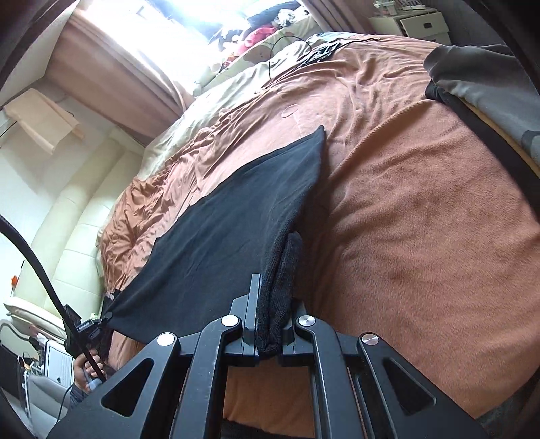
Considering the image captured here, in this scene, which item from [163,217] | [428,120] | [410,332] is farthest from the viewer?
[163,217]

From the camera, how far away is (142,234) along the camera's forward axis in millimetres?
840

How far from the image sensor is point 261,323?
92 mm

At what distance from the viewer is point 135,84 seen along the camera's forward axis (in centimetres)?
112.3

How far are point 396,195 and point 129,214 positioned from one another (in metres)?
1.119

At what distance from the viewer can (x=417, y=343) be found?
0.119 metres

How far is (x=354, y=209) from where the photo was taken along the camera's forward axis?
0.220m

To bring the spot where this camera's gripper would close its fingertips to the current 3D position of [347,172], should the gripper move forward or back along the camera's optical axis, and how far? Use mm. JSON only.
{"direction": "forward", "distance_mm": 121}

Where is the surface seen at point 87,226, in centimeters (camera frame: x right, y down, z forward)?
(-107.3, -0.2, 92.4)

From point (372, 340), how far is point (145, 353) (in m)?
0.091

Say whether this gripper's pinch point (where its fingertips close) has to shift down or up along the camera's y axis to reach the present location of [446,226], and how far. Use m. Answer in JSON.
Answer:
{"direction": "up", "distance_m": 0.037}

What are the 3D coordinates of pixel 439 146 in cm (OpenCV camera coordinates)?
(20.2, -9.5, 17.6)

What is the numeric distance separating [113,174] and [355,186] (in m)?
1.559

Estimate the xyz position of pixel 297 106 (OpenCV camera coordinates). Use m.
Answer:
(0.072, -0.293, 0.458)

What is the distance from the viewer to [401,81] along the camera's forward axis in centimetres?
26.0

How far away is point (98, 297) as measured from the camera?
0.809m

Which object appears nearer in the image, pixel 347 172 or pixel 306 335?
pixel 306 335

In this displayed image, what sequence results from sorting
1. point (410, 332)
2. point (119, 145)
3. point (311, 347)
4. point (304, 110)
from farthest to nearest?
1. point (119, 145)
2. point (304, 110)
3. point (410, 332)
4. point (311, 347)

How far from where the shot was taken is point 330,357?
0.064m

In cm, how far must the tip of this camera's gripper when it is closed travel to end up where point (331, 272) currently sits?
9.8

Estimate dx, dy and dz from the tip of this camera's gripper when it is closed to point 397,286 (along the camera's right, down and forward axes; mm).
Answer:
(112, 16, 27)

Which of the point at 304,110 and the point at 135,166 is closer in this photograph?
the point at 304,110

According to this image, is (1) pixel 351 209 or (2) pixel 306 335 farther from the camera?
(1) pixel 351 209

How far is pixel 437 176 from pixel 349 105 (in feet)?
0.734

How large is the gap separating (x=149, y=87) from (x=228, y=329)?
5.885 ft

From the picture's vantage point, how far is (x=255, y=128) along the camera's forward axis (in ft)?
1.790

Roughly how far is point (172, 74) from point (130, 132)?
627 millimetres
